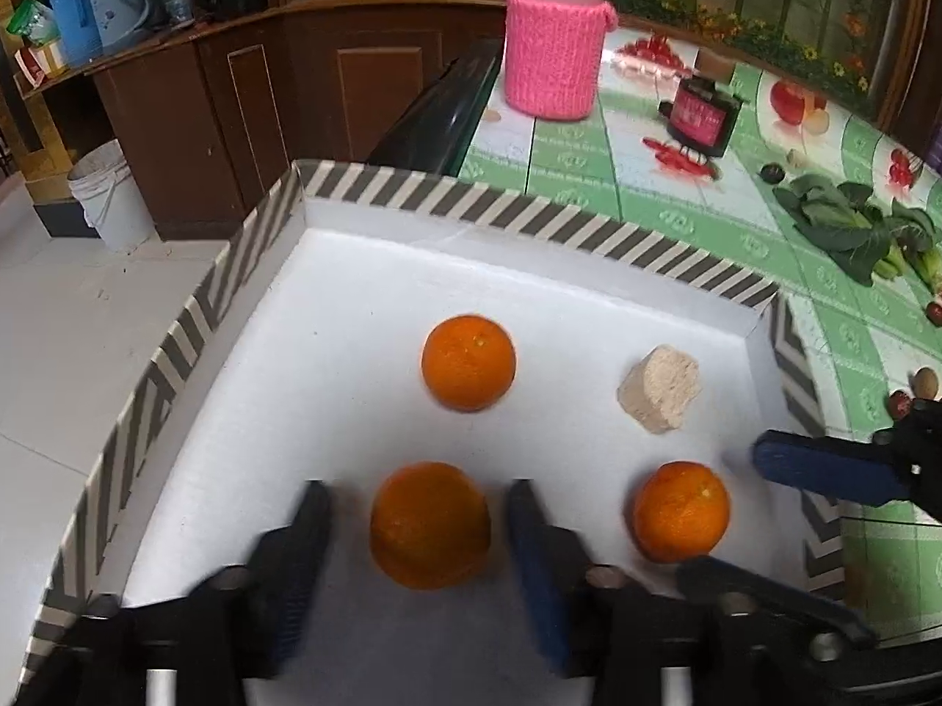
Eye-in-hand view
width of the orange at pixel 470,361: 3.0 centimeters.
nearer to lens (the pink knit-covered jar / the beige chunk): The beige chunk.
